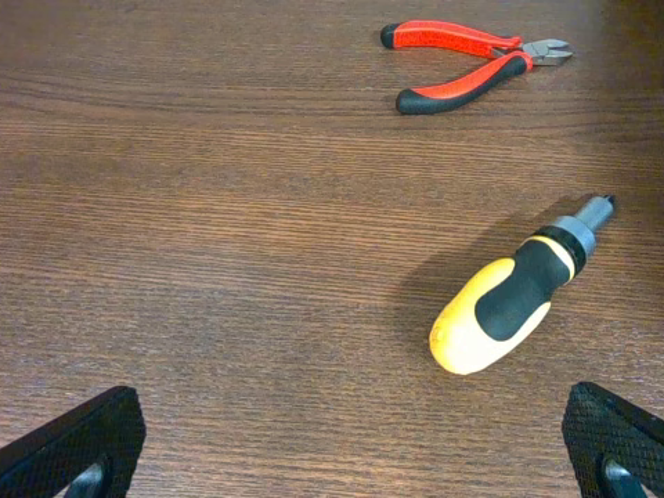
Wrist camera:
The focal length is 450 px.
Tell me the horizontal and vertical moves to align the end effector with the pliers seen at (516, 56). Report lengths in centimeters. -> right by 9.0 cm / up by 6.0 cm
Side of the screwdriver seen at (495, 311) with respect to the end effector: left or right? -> right
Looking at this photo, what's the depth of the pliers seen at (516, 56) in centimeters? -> roughly 25.2 cm
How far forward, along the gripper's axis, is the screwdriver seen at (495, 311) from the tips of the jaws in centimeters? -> roughly 6.6 cm
